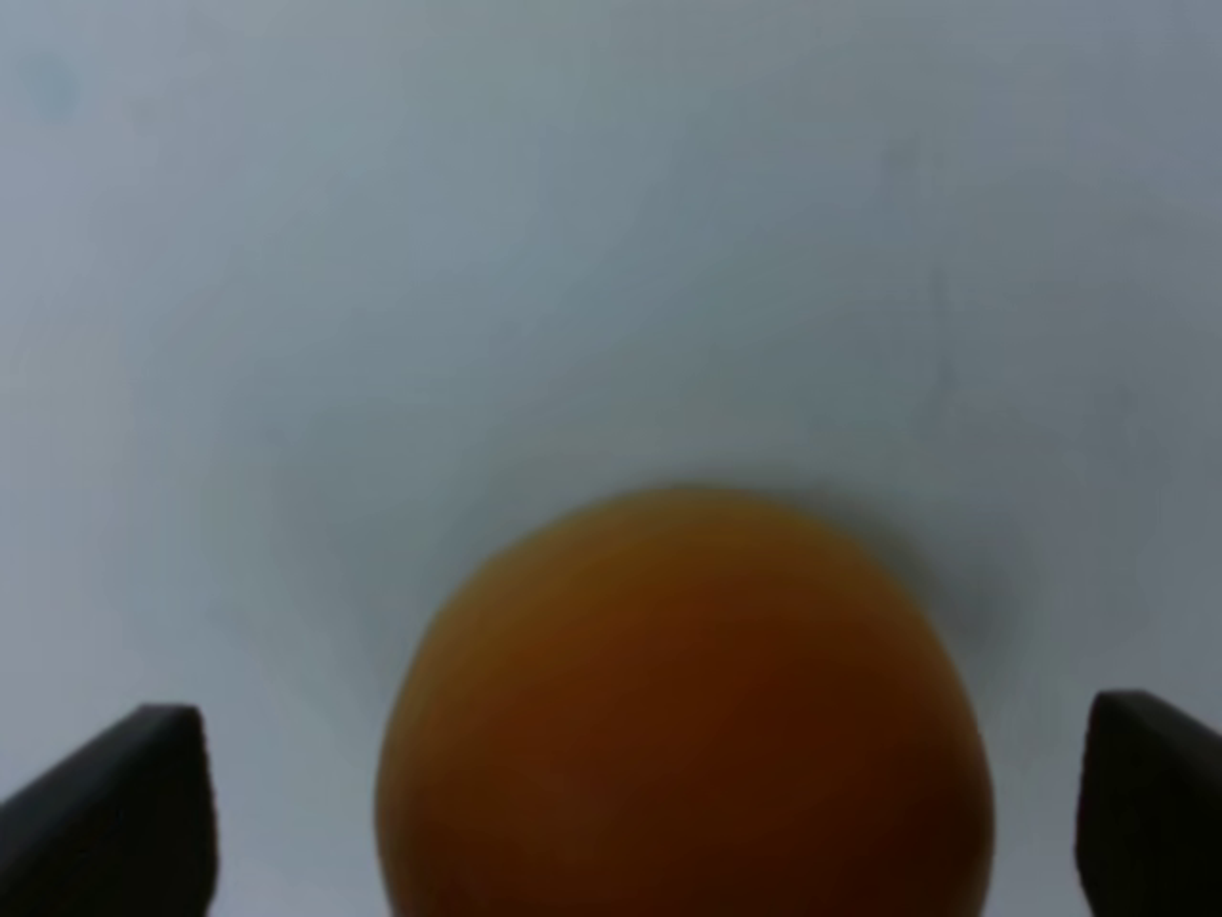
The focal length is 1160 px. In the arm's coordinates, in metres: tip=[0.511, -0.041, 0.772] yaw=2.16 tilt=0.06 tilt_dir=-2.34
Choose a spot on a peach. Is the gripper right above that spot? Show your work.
Peach: pixel (684, 707)
Spot straight below the gripper: (638, 739)
Error right in the image ≈ 0.005 m
Error up in the image ≈ 0.002 m
Image right, in the arm's axes = (cos(yaw), sin(yaw)) = (cos(2.16), sin(2.16)) = (-0.556, 0.831)
Image up, in the arm's axes = (-sin(yaw), cos(yaw)) = (-0.831, -0.556)
Move = error right · image right + error up · image up = 0.005 · (-0.556, 0.831) + 0.002 · (-0.831, -0.556) = (-0.004, 0.003) m
Target = tip + move = (0.511, -0.041) + (-0.004, 0.003) = (0.507, -0.038) m
Length of the move = √((-0.004)² + 0.003²) = 0.005 m
Lined up (within 0.02 m)? 0.005 < 0.02, so yes
